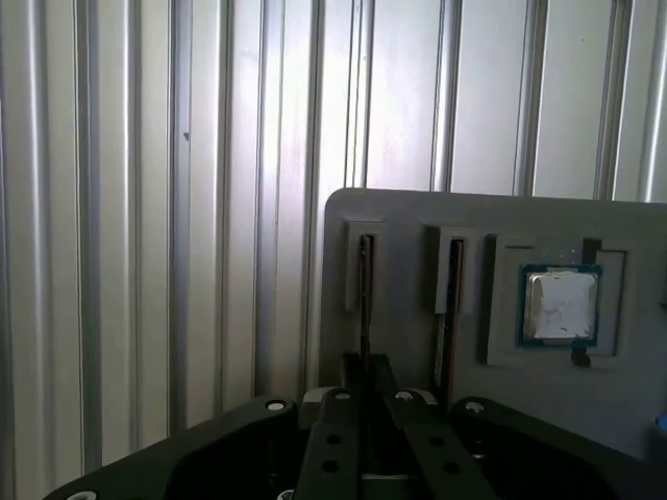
The spot at (x=306, y=188) is how far from the ram at (x=365, y=297) (mm)? Answer in JSON.
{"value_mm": 56}
How far away does the spot at (x=22, y=450) sit from the point where this was shot (mm)? Answer in JSON.
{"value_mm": 192}
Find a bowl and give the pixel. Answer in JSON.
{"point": null}
Camera-to-ridged metal bench at (x=157, y=208) range (mm)? Answer in JSON.
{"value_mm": 184}
